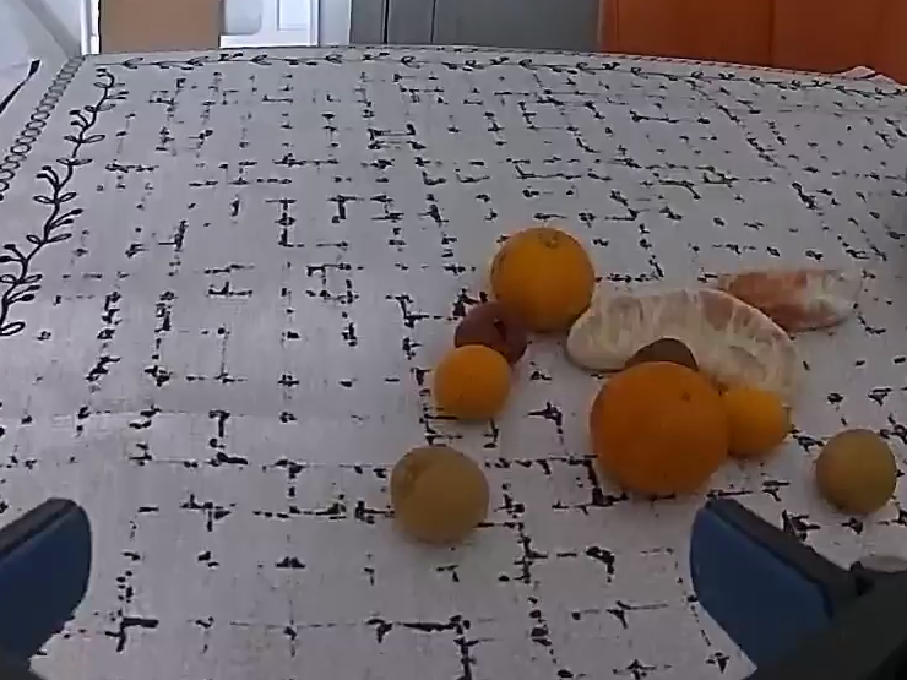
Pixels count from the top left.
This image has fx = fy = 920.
To fit around the round brownish-yellow fruit at (435,482), the fingers should spread 0.027 meters.
In the real scene, the small orange fruit at (543,272) and the brownish fruit at (497,327) are separated by 0.030 meters, point to point.
Between the round brownish-yellow fruit at (435,482) and the small orange fruit at (543,272), the object deeper in the scene is the small orange fruit.
